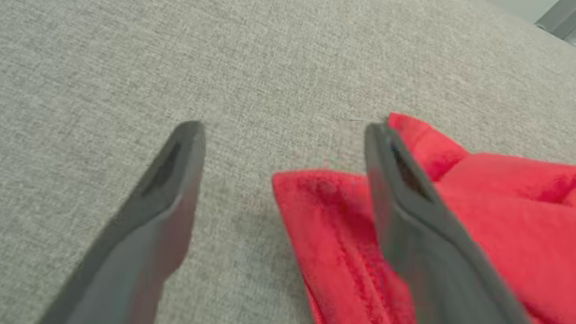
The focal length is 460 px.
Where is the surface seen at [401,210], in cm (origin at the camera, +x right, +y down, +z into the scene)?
(2.1, 0.9, 8.5)

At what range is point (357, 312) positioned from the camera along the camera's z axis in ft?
0.44

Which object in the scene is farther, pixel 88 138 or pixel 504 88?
pixel 504 88

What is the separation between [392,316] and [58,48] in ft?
0.45

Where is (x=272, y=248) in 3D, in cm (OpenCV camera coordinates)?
(-0.5, 2.6, 14.3)

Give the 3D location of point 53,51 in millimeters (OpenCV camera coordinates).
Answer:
(-80, -38, 149)

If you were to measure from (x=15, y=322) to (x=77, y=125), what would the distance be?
0.190 feet

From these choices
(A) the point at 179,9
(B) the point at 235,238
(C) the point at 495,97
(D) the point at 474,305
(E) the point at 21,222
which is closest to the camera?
(D) the point at 474,305

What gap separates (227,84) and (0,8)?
0.278 feet

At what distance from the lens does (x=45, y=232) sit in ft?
0.40

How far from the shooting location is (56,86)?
14.3 cm

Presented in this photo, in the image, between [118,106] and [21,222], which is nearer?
[21,222]

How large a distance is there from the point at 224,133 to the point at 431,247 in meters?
0.09

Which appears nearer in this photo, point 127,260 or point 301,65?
point 127,260

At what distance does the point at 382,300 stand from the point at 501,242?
57 millimetres

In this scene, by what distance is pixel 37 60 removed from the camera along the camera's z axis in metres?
0.15

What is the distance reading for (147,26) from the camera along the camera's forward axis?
6.69 inches

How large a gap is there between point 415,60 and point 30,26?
0.17 m

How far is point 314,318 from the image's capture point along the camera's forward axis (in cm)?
13.6

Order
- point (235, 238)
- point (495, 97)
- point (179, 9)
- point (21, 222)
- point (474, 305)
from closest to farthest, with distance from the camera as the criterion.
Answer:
point (474, 305), point (21, 222), point (235, 238), point (179, 9), point (495, 97)

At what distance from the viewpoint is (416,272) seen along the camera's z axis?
0.268 feet

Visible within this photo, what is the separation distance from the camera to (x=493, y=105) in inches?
8.96

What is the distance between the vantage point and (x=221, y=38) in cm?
18.1
